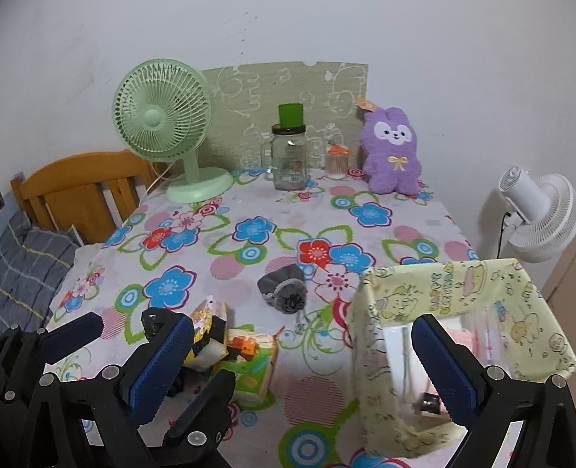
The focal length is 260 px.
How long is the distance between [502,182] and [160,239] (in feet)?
2.791

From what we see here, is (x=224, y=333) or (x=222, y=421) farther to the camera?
(x=224, y=333)

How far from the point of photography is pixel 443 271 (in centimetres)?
22.0

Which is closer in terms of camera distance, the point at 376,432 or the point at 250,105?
the point at 376,432

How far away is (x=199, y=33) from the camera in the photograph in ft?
1.608

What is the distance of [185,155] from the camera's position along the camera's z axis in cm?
49.6

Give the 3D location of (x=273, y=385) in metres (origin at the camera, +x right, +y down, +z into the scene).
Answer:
(-0.016, 0.152, 0.235)

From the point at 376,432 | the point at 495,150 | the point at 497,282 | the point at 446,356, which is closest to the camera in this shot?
the point at 446,356

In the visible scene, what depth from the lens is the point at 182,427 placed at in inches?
2.85

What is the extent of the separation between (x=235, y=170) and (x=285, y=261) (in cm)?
40.9

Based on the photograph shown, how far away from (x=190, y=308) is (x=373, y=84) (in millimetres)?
615

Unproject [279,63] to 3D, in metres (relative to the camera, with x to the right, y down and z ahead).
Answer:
(-0.025, -0.411, 0.538)

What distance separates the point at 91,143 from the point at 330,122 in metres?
0.759

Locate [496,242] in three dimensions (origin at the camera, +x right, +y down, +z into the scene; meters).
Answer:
(0.782, 0.026, 0.765)

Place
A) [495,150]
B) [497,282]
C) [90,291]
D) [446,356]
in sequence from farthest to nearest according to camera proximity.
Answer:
[495,150] > [90,291] > [497,282] > [446,356]

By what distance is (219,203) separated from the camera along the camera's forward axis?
0.548 metres

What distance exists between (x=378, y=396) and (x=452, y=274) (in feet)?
0.485

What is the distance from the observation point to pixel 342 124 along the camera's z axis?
0.617 m

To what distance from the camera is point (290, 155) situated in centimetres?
53.0

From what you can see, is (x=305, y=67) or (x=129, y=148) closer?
(x=129, y=148)

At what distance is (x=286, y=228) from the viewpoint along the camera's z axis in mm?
459

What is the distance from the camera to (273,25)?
1.577ft

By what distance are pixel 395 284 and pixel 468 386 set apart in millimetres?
176
